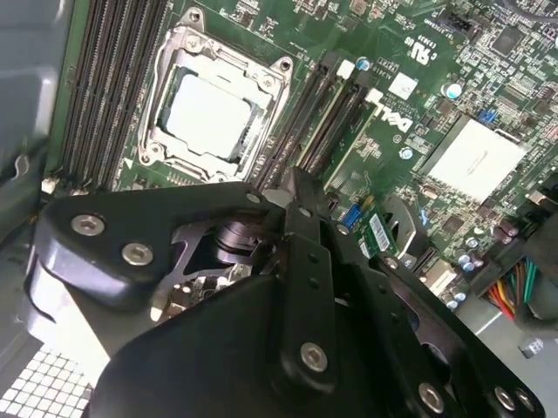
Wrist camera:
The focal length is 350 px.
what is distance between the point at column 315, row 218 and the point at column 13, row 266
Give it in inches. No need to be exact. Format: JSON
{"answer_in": 8}
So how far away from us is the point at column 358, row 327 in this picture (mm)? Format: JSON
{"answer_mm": 89}
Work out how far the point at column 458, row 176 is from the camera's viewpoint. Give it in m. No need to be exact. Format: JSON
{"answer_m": 0.21}
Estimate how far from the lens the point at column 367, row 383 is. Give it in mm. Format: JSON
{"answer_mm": 72}
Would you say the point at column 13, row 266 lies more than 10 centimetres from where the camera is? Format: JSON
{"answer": true}
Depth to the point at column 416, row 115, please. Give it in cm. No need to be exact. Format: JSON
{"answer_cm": 21}
